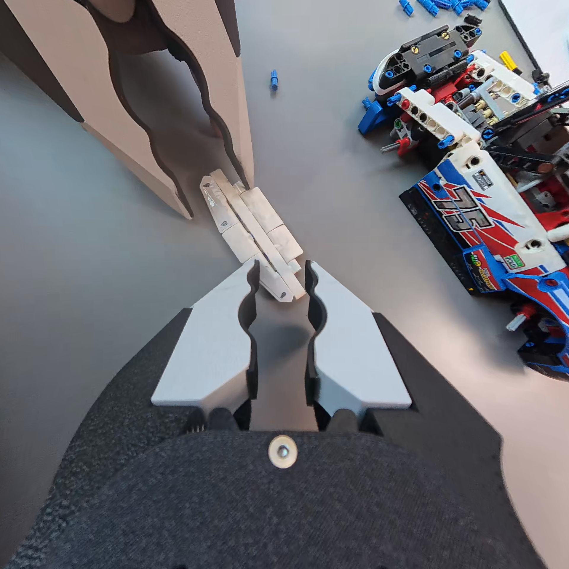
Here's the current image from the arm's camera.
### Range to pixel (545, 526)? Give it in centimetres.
About 16.8 cm.

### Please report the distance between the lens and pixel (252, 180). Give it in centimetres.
About 15.6 cm.

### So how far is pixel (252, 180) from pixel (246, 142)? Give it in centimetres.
About 2.2 cm.

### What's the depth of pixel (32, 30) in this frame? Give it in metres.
About 0.090 m.

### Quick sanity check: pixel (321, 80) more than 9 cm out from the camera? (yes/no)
Yes.

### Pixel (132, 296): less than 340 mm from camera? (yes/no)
Yes.

